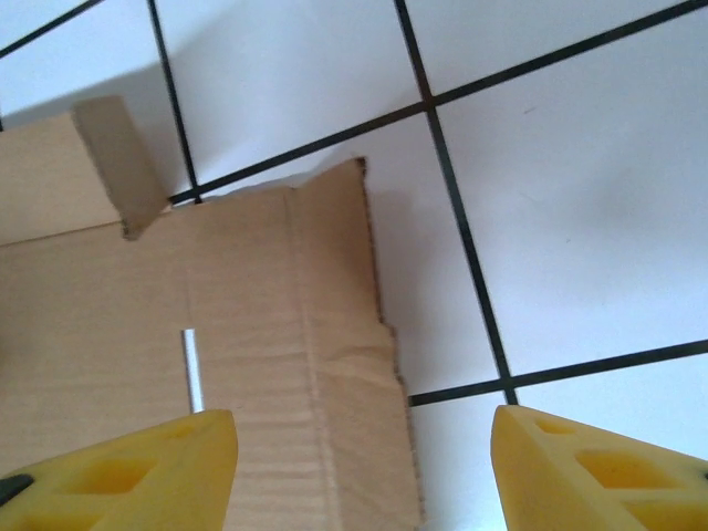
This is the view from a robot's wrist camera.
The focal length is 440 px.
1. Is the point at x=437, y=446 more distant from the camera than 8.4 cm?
Yes.
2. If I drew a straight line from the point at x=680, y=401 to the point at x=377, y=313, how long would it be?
Roughly 9.8 cm.
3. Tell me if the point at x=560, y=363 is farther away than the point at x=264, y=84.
No.
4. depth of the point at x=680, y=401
Roughly 13.2 cm.
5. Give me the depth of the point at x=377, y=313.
Roughly 15.9 cm.
